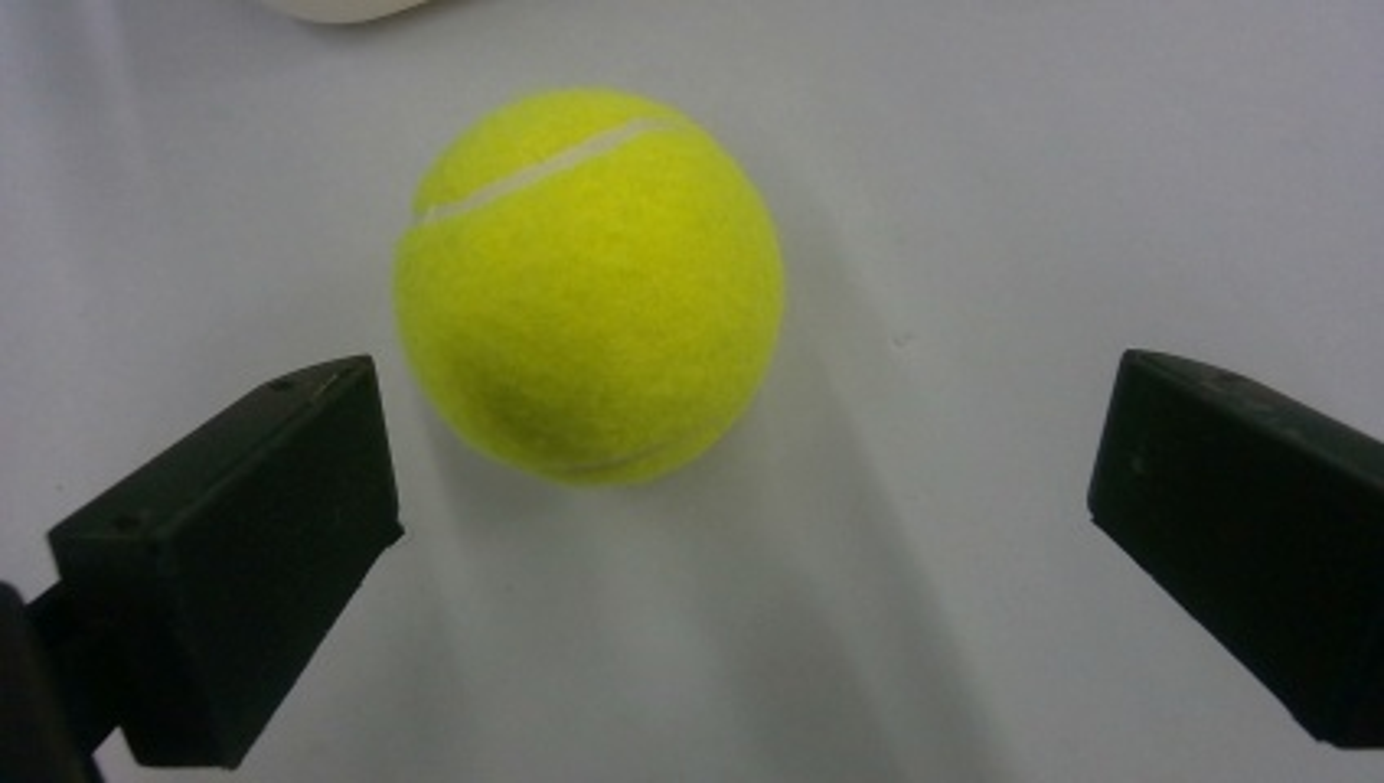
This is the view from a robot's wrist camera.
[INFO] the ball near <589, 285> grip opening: 5.8 centimetres
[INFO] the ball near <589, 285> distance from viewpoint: 9.5 centimetres
